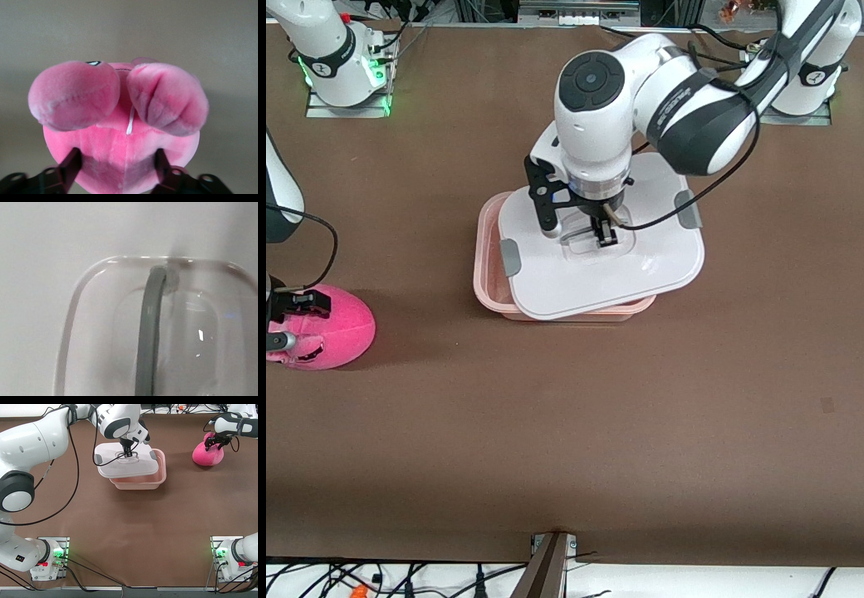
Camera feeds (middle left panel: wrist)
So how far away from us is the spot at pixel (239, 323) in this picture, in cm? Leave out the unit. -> 17.6
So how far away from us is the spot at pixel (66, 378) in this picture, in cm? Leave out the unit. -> 20.2
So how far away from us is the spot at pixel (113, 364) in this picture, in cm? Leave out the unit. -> 19.6
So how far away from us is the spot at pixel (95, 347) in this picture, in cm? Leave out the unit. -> 19.9
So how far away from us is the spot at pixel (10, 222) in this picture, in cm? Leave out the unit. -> 20.3
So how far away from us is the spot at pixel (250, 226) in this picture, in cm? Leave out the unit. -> 17.1
